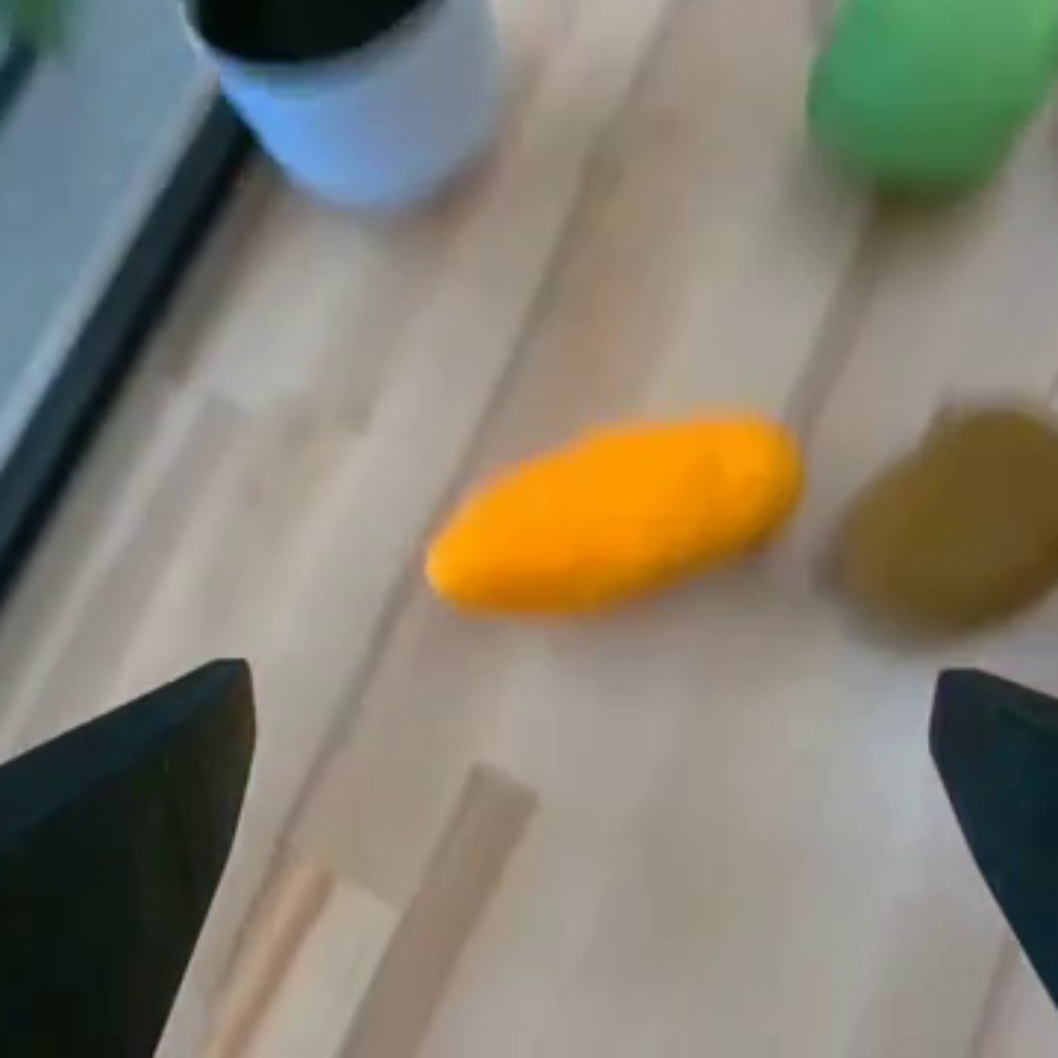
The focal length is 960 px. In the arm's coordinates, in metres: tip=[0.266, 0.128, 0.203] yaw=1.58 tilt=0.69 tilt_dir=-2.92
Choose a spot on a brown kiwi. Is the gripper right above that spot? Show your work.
Brown kiwi: at (974, 521)
Where the gripper would land: (658, 802)
Error right in the picture ~ 0.090 m
Error up in the picture ~ 0.069 m
Picture right, in the arm's axes = (cos(yaw), sin(yaw)) = (cos(1.58), sin(1.58)) = (-0.009, 1.000)
Picture up, in the arm's axes = (-sin(yaw), cos(yaw)) = (-1.000, -0.009)
Move = error right * picture right + error up * picture up = 0.090 * (-0.009, 1.000) + 0.069 * (-1.000, -0.009) = (-0.070, 0.089) m
Goal = tip + move = (0.266, 0.128) + (-0.070, 0.089) = (0.196, 0.217) m
Distance to move = sqrt((-0.070)**2 + 0.089**2) = 0.113 m
Lined up (within 0.02 m)? 0.113 >= 0.02, so no
